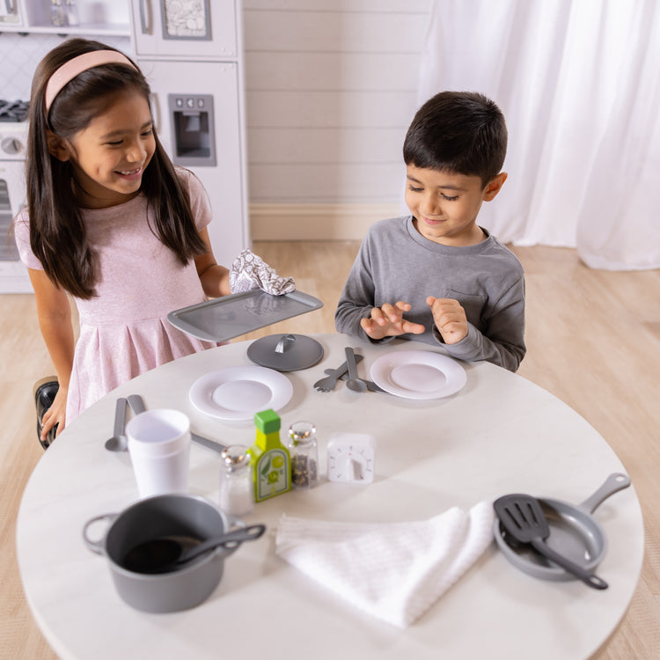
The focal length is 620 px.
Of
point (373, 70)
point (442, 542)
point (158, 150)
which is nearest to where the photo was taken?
point (442, 542)

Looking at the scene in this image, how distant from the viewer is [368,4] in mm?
3023

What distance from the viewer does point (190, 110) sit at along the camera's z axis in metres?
2.66

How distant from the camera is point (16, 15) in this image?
2625 millimetres

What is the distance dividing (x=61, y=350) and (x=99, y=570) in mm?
833

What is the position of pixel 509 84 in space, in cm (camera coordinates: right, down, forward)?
(92, -127, 318)

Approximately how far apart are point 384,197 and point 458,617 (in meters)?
3.06

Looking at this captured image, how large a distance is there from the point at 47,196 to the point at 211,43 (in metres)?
1.63

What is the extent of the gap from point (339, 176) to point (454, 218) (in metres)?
2.33

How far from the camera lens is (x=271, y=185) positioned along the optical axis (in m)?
3.42

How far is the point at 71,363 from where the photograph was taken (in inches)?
56.7

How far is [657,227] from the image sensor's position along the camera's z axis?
3.33 meters

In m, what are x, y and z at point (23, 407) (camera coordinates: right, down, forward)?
(-1.03, 0.26, 2.08)

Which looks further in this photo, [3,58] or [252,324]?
[3,58]

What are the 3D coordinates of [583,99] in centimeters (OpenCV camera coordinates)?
(132, -120, 321)

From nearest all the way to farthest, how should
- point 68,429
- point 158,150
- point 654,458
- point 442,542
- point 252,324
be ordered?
1. point 442,542
2. point 68,429
3. point 252,324
4. point 158,150
5. point 654,458

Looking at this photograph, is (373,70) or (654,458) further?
(373,70)

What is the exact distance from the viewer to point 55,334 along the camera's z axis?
1395 millimetres

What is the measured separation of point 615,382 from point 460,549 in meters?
1.88

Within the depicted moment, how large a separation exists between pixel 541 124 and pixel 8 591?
3.12m

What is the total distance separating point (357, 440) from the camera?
0.83m

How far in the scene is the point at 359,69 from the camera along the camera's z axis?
3.16m

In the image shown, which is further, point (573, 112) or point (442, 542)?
point (573, 112)
